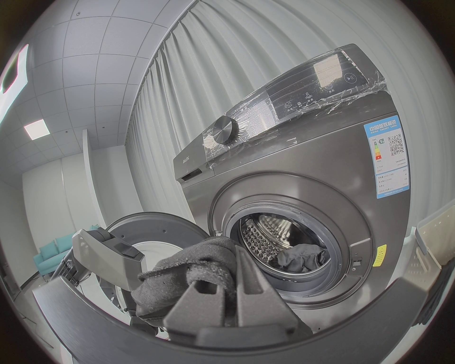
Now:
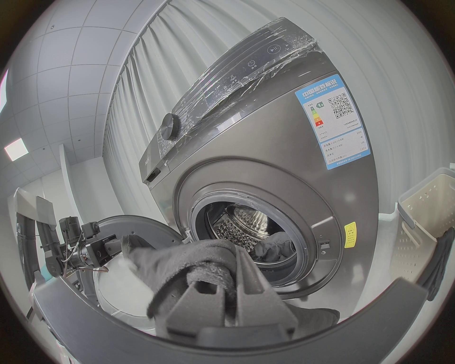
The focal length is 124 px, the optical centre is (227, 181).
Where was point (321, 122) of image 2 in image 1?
[380, 157]
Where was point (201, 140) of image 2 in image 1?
[262, 151]
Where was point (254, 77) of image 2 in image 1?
[331, 102]
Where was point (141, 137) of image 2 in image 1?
[168, 132]
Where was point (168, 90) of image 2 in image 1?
[200, 88]
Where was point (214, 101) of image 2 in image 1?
[285, 114]
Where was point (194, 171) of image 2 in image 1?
[244, 179]
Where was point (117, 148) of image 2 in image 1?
[142, 139]
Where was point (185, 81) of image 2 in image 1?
[220, 83]
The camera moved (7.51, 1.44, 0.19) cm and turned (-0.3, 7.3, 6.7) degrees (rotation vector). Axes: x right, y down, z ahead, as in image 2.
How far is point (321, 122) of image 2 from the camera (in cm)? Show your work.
Match in image 1: (380, 157)
Lens distortion: too large to triangulate
Depth: about 12.0 cm
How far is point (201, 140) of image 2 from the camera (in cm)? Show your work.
Match in image 1: (262, 151)
Lens distortion: small
With the camera's turn undone = (262, 151) rotated by (0.3, -7.3, -6.7) degrees = (242, 148)
Parallax in x = 242 - 201 = 41 px
Pixels from centre = 242 - 227 = 15 px
Depth = (focal length * move right - pixels from centre * move ahead) / parallax = (124 * 7.51 - 15 * 0.19) / 41 = (931.24 - 2.85) / 41 = 928.39 / 41 = 22.6 cm
